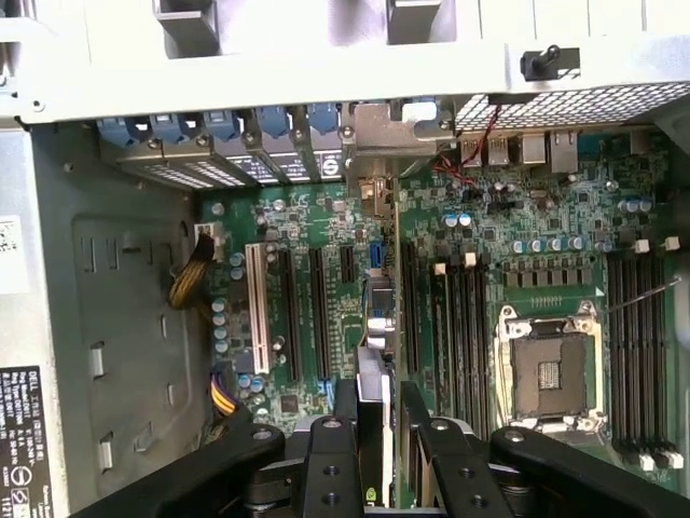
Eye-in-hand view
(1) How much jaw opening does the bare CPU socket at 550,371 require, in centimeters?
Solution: 4.9 cm.
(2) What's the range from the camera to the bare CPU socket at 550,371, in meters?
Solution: 0.294 m.
